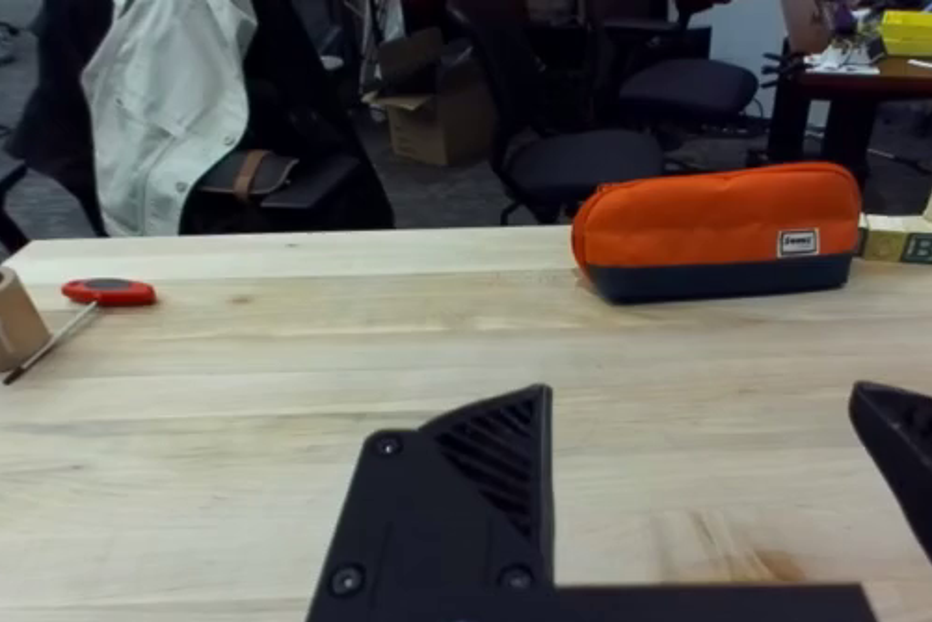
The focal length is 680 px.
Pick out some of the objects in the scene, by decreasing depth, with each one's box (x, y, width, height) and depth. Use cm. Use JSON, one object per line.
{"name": "cardboard box", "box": [363, 28, 134, 138], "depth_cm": 258.5}
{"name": "black office chair", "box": [586, 0, 173, 127], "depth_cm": 215.7}
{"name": "black office chair", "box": [448, 0, 216, 225], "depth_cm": 162.3}
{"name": "black office chair", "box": [7, 0, 386, 235], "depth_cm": 112.1}
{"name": "white jacket", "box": [82, 0, 175, 237], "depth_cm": 104.3}
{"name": "wooden alphabet block", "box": [863, 214, 45, 49], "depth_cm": 58.7}
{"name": "red screwdriver", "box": [4, 277, 152, 108], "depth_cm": 55.9}
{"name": "orange pencil case", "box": [573, 162, 288, 140], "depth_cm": 53.4}

